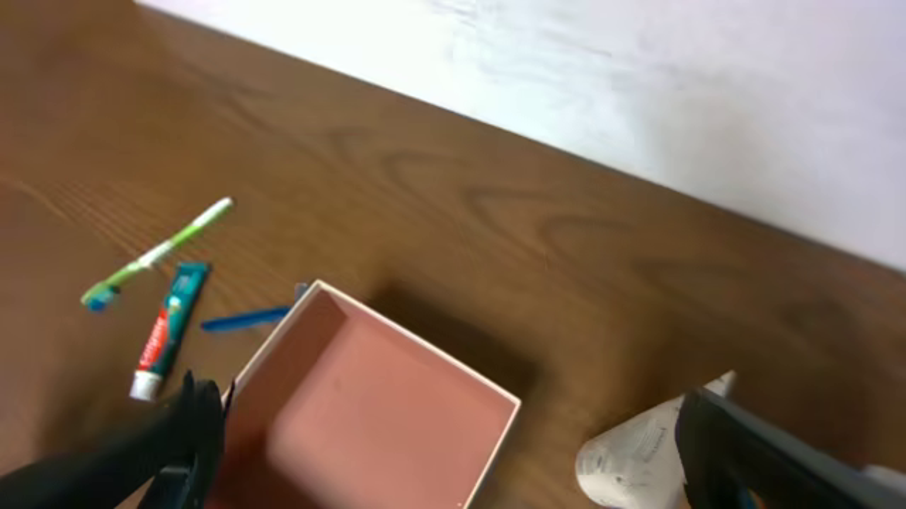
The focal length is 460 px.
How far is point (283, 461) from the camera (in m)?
0.401
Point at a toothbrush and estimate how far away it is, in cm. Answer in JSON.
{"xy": [102, 291], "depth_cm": 49.3}
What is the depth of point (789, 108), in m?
0.355
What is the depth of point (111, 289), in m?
0.496
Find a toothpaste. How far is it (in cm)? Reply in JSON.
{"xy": [162, 347], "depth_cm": 44.3}
